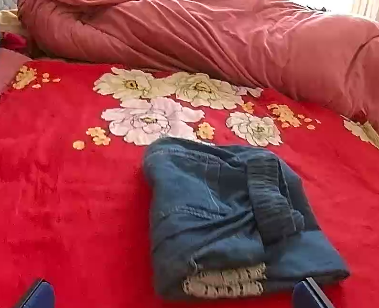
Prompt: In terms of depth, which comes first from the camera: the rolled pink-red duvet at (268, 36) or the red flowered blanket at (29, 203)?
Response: the red flowered blanket

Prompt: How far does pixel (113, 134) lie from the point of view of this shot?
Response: around 42 cm

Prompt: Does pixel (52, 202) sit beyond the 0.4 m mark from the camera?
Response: no

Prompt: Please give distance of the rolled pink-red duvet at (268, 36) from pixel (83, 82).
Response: around 45 cm

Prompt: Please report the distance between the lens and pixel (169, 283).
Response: around 19 cm

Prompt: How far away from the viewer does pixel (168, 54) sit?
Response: around 69 cm

